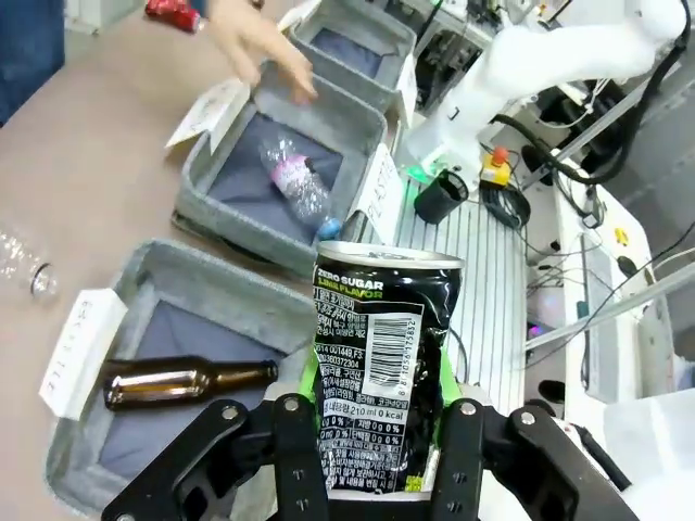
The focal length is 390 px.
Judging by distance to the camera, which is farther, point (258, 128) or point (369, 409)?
point (258, 128)

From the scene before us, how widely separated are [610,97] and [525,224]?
1.853 meters

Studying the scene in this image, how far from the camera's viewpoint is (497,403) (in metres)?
0.750

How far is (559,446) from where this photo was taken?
0.088m

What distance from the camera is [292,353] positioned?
460mm

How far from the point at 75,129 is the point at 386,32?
668 mm

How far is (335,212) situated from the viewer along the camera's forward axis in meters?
0.565

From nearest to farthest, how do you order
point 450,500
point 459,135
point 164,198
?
point 450,500
point 164,198
point 459,135

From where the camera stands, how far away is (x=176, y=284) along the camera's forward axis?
1.414 feet

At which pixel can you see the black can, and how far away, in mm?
[382, 358], 125 mm

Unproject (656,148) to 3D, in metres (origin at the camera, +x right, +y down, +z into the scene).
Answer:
(2.372, -0.908, 2.261)

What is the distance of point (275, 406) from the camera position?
0.111 m

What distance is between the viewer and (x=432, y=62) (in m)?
2.003

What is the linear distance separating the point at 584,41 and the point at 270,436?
762 mm

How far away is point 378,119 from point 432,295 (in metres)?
0.527

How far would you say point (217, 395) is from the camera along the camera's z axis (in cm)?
38.7

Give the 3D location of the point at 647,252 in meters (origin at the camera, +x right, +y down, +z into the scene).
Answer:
(1.088, -0.051, 1.135)

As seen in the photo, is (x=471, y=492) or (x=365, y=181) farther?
(x=365, y=181)
